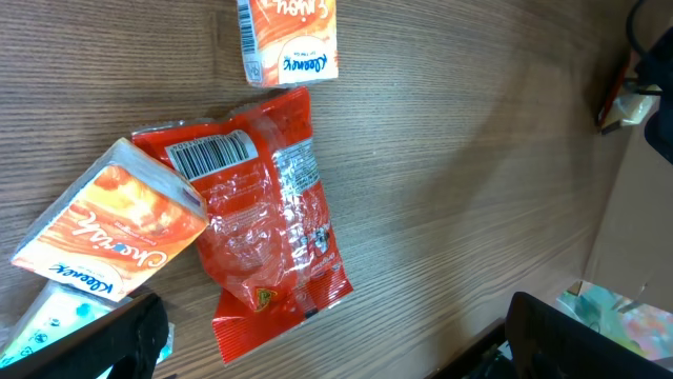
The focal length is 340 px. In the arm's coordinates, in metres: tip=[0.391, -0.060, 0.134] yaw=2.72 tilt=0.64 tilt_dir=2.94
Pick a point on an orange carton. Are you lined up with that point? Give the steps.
Orange carton: at (124, 219)
Going straight down, the gripper lands at: (210, 196)
Offset right in the picture ≈ -0.041 m
Offset up in the picture ≈ 0.000 m
Picture right, in the arm's axes = (cos(yaw), sin(yaw)) = (cos(2.72), sin(2.72)) = (-0.912, 0.409)
Picture up, in the arm's axes = (-sin(yaw), cos(yaw)) = (-0.409, -0.912)
Move = offset right × picture right + offset up × picture up = -0.041 × (-0.912, 0.409) + 0.000 × (-0.409, -0.912) = (0.037, -0.017) m
New position = tip + move = (0.391, -0.060) + (0.037, -0.017) = (0.428, -0.077) m
Length of the move = √(0.037² + (-0.017)²) = 0.041 m
Lined up (within 0.02 m)? 0.041 ≥ 0.02, so no
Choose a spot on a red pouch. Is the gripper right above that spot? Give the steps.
Red pouch: at (244, 158)
Going straight down, the gripper lands at: (210, 196)
Offset right in the picture ≈ 0.021 m
Offset up in the picture ≈ 0.018 m
Picture right, in the arm's axes = (cos(yaw), sin(yaw)) = (cos(2.72), sin(2.72)) = (-0.912, 0.409)
Picture up, in the arm's axes = (-sin(yaw), cos(yaw)) = (-0.409, -0.912)
Move = offset right × picture right + offset up × picture up = 0.021 × (-0.912, 0.409) + 0.018 × (-0.409, -0.912) = (-0.027, -0.008) m
New position = tip + move = (0.391, -0.060) + (-0.027, -0.008) = (0.364, -0.068) m
Length of the move = √((-0.027)² + (-0.008)²) = 0.028 m
Lined up (within 0.02 m)? 0.028 ≥ 0.02, so no
